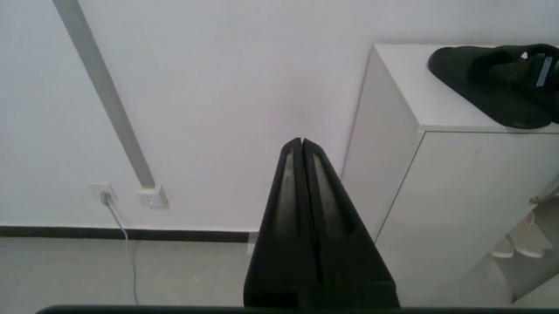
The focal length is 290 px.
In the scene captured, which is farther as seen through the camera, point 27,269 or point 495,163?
point 27,269

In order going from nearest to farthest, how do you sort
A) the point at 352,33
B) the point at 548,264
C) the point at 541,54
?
the point at 541,54, the point at 352,33, the point at 548,264

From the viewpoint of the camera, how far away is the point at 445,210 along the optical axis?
1.629 feet

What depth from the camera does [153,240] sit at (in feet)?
3.499

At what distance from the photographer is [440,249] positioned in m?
0.596

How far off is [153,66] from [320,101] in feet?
1.256

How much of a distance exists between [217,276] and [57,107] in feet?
2.281

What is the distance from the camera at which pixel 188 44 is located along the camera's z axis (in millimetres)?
588

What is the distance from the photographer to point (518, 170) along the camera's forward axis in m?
0.430

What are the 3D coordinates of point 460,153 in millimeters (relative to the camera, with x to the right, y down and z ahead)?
(257, -11, 400)

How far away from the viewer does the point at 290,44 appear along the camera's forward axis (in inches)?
23.25

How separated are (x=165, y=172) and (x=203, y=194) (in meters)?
0.138

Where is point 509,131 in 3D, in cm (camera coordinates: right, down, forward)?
(30.7, -3.9, 37.5)

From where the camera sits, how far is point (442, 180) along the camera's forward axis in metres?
0.440

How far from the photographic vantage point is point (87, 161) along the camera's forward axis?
808mm

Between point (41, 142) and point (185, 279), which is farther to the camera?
point (185, 279)

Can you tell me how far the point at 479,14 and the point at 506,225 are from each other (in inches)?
16.37

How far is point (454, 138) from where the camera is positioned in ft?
1.249

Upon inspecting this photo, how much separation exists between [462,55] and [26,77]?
2.837 feet

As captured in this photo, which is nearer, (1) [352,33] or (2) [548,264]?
(1) [352,33]

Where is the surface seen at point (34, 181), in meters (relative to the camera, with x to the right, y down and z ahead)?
(-0.745, 0.065, 0.866)

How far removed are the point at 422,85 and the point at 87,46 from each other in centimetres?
64.2

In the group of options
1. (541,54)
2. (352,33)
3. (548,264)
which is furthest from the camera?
(548,264)
